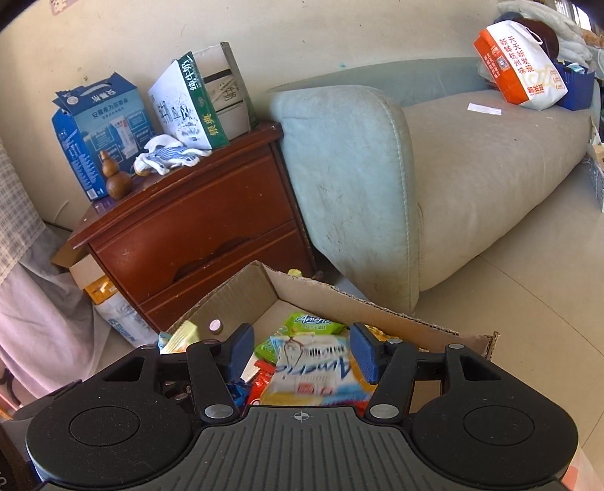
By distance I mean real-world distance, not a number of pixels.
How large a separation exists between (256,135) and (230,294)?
1.061ft

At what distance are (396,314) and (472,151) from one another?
0.449m

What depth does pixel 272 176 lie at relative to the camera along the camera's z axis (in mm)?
575

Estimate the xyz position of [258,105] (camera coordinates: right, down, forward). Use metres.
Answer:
(-0.095, -0.336, 0.535)

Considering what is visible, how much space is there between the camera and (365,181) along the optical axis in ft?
1.143

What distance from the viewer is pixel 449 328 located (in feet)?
1.973

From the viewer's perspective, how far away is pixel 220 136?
1.481 ft

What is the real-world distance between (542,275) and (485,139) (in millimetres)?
430

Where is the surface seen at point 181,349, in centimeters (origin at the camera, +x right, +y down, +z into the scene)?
(-10.7, 7.9, 22.6)

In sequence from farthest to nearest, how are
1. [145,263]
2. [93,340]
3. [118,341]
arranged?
[118,341] > [93,340] > [145,263]

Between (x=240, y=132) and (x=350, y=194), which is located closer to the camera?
(x=350, y=194)

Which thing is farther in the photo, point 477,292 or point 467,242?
point 477,292

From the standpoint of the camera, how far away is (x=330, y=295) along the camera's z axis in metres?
0.294

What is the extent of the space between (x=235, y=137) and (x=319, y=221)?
0.241m

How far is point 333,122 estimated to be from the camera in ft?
1.117

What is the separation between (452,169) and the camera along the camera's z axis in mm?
430

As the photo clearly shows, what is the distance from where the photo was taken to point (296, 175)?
558 millimetres

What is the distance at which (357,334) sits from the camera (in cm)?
12.0

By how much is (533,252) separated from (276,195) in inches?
31.24

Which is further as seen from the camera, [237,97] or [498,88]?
[498,88]

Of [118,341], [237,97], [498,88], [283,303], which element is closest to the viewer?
[283,303]

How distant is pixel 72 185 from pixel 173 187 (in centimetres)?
56.8

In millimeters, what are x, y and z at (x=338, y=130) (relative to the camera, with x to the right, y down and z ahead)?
(48, -172, 342)
